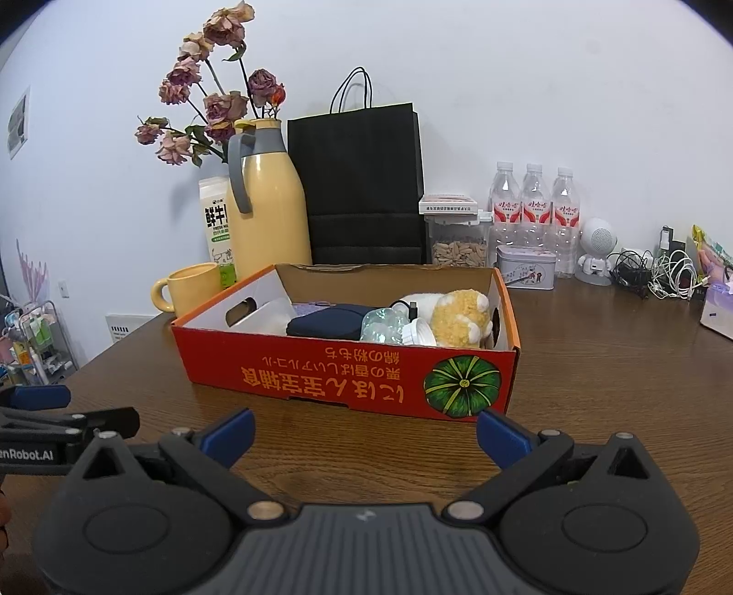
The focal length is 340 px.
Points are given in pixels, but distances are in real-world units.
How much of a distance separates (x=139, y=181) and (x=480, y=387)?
3.515ft

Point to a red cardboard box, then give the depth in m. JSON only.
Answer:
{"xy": [348, 371], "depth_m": 0.265}

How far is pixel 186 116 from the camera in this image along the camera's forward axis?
2.210 feet

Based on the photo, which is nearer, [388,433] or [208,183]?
[388,433]

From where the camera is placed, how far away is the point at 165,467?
72 millimetres

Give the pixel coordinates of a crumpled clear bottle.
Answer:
(385,325)

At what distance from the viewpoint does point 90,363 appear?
0.392 meters

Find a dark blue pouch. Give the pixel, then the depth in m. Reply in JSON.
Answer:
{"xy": [328, 323], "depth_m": 0.322}

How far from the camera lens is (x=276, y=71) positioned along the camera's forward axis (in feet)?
1.926

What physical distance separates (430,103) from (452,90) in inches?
2.12

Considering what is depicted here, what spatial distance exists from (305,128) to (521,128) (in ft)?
1.384

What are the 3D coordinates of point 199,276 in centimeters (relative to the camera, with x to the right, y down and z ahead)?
(-26.4, -8.4, 48.4)

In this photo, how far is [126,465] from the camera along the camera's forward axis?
0.060 m

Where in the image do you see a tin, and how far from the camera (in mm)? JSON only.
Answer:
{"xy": [527, 273], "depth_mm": 534}

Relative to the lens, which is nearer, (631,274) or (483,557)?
(483,557)

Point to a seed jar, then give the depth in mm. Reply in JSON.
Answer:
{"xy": [458, 240], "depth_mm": 554}

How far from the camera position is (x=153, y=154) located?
742 mm

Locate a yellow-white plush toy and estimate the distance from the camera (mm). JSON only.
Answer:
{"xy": [458, 314], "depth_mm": 323}

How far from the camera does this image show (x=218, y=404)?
302 mm

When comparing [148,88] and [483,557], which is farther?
[148,88]

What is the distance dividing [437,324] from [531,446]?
0.782ft

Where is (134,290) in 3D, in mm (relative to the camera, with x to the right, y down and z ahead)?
(-803, -138, 970)

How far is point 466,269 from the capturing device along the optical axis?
424mm
